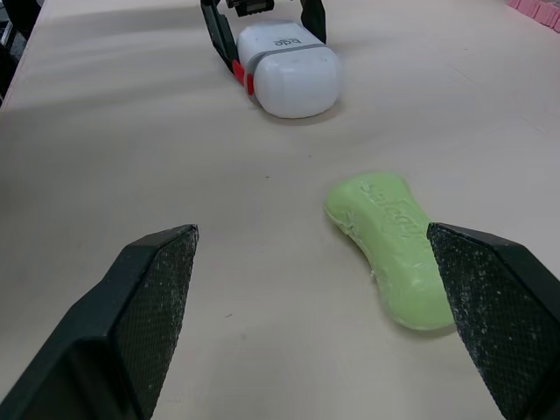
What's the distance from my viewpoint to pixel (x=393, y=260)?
Somewhere near 15.1 centimeters.
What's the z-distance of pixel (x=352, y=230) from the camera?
It's about 17.3 centimeters away.
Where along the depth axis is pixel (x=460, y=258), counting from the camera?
Its depth is about 8.6 centimeters.
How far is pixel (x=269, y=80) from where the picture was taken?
I'd estimate 23.4 centimeters.
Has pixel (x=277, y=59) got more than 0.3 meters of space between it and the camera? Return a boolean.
False
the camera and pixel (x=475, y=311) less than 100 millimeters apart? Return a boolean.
True
